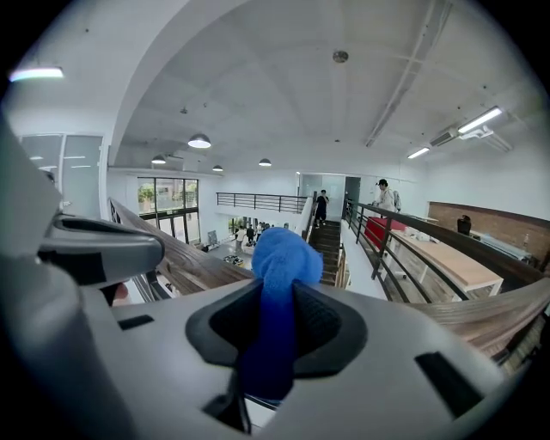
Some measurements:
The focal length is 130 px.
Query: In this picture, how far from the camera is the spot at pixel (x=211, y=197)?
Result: approximately 7.90 m
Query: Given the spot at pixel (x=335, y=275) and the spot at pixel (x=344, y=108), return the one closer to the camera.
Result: the spot at pixel (x=344, y=108)
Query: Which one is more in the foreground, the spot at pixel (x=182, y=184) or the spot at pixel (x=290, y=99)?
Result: the spot at pixel (x=290, y=99)
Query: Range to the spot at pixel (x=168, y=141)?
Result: approximately 4.10 m
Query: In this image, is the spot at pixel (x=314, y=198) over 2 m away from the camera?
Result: yes
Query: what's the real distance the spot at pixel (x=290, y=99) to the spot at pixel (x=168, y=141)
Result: approximately 5.21 m
